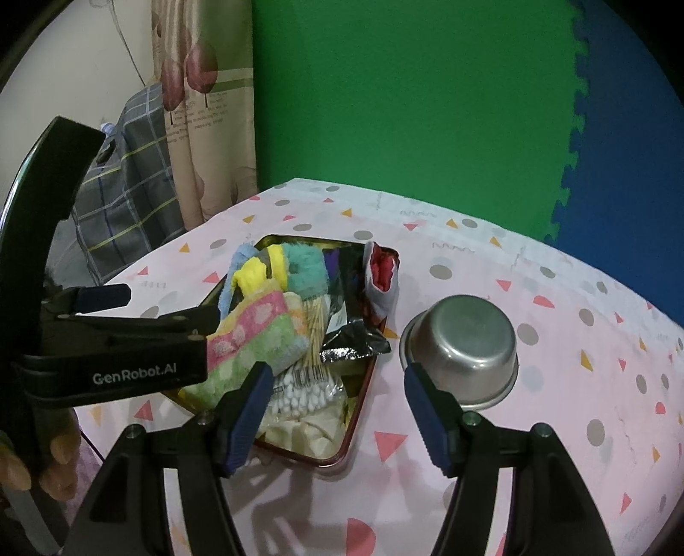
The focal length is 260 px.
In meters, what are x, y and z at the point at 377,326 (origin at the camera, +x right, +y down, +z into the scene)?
(0.032, 0.024, 0.207)

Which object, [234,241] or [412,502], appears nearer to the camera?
[412,502]

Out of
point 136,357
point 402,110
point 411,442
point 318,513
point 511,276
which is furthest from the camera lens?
point 402,110

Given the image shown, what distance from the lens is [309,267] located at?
0.262m

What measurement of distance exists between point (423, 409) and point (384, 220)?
1.313ft

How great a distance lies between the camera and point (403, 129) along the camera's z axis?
0.443 metres

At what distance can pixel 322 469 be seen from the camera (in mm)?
169

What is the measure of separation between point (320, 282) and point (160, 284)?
0.278 metres

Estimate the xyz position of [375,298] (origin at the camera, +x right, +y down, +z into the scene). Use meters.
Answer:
(0.029, 0.002, 0.201)

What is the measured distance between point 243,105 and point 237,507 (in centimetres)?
76.4

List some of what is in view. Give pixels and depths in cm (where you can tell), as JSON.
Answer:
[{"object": "yellow cloth", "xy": [255, 274], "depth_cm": 22.0}, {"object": "gold metal tray", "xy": [360, 394]}, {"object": "upturned steel bowl", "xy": [464, 342], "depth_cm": 20.1}, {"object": "striped dotted towel", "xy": [252, 338], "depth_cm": 18.0}, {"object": "dark foil packet", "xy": [351, 308], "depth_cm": 19.8}]

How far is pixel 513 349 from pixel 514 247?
264mm

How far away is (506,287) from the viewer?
30.5cm

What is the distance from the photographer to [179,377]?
0.288 ft

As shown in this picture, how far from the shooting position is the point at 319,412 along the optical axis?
17.1cm

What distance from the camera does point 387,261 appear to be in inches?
8.78

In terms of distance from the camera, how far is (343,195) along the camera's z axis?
21.32 inches

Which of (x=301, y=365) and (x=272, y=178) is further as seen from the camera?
(x=272, y=178)
